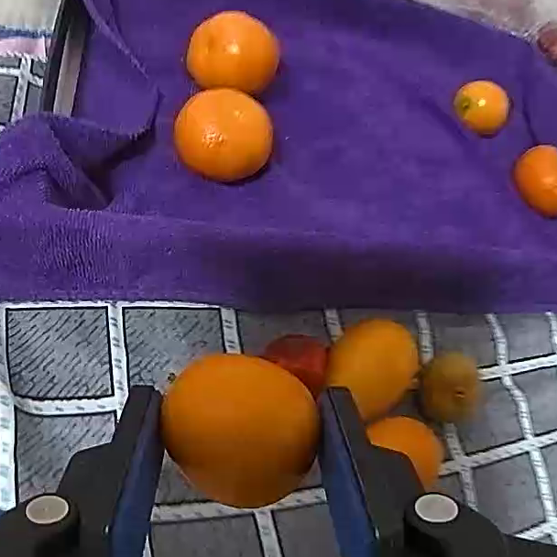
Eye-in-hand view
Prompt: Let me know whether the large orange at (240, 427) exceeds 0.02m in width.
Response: yes

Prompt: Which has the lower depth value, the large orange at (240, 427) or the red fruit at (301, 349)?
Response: the large orange

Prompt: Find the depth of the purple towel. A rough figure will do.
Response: 0.26m

